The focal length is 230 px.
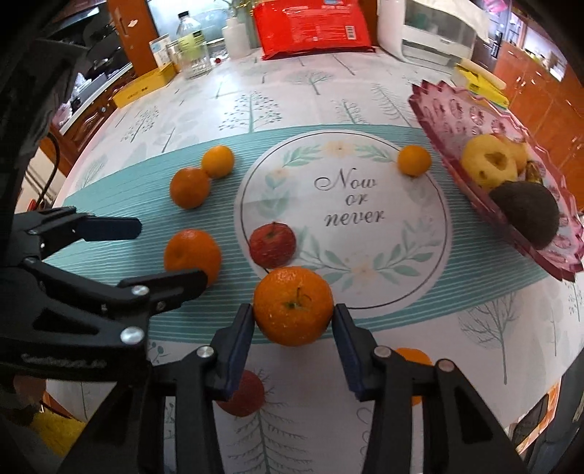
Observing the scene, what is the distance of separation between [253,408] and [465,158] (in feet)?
0.880

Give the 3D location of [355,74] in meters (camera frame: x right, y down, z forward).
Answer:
(0.118, -0.333, 0.309)

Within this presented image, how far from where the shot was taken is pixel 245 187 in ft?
0.664

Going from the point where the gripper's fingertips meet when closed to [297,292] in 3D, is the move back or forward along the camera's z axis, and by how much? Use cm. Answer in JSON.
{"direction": "back", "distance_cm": 2.5}

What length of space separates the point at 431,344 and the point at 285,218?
6.07 inches

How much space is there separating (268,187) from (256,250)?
0.077m

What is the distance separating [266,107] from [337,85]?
13.3 centimetres

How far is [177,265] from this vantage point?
0.449 ft

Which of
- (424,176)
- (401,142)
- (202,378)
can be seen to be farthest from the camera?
(401,142)

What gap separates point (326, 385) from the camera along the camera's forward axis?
12.9 cm

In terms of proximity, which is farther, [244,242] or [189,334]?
[244,242]

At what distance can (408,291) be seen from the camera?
151 mm

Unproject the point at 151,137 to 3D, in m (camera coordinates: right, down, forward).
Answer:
(-0.228, -0.184, 0.272)

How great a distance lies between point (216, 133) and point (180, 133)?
0.226 ft

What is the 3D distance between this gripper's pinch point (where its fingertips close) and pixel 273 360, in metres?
0.042

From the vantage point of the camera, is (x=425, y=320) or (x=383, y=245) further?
(x=383, y=245)

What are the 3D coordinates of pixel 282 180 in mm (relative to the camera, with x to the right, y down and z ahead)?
(-10, -66, 202)

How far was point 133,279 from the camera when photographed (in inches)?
3.12

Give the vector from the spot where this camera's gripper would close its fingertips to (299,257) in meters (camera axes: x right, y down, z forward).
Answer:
(0.004, -0.031, 0.040)

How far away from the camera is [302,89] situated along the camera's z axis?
0.929 feet

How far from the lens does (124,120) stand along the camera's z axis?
34.1 centimetres

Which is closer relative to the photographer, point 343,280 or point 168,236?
point 343,280

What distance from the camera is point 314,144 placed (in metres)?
0.221

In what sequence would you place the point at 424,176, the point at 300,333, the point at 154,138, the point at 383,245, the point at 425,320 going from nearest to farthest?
the point at 300,333 < the point at 425,320 < the point at 383,245 < the point at 424,176 < the point at 154,138

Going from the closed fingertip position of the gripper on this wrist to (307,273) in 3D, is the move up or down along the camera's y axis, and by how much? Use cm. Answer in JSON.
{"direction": "up", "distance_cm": 2.5}

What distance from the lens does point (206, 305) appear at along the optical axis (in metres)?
0.158
